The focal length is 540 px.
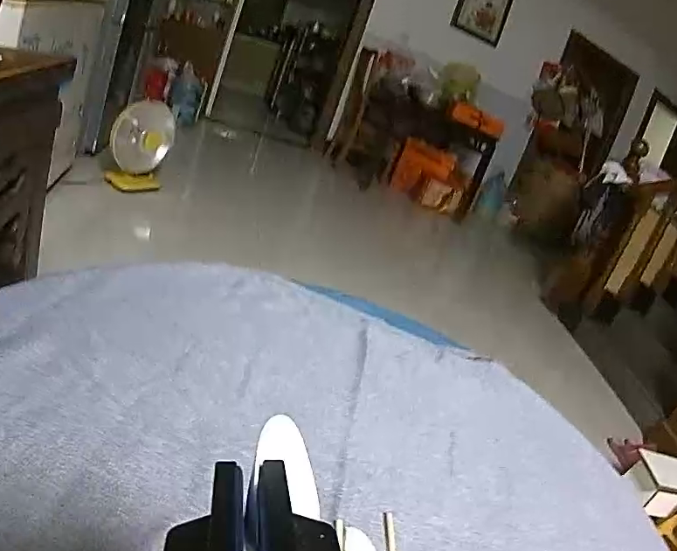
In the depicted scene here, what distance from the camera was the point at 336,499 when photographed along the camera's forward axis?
0.425m

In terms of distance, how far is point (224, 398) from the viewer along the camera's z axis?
484 mm

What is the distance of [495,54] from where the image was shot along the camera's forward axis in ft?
14.788

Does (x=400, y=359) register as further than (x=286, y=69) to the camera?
No

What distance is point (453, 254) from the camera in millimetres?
3489

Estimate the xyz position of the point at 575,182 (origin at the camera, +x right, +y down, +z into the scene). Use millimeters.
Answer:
(2199, -888, 4571)

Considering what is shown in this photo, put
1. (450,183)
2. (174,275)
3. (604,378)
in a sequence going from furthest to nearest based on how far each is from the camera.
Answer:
(450,183), (604,378), (174,275)

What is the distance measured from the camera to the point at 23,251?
72.4cm

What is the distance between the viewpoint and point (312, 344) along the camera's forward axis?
2.072 ft

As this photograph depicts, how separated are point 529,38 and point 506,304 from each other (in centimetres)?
290.5

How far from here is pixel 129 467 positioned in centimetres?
36.8

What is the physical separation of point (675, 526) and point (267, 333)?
6.001 ft

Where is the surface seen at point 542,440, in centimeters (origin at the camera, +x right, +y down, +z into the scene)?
(27.1, 20.2, 63.9)

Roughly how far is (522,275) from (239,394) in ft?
11.647

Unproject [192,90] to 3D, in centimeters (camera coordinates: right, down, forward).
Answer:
(-108.5, -147.4, 393.3)

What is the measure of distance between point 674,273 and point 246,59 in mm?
4063

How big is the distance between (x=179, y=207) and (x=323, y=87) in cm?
282.1

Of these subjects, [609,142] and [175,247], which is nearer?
[175,247]

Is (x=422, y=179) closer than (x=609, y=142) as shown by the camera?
Yes

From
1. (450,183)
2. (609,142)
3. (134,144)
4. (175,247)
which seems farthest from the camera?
(609,142)

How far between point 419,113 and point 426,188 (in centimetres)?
60.6

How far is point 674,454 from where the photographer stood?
76.89 inches

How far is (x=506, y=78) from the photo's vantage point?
181.76 inches
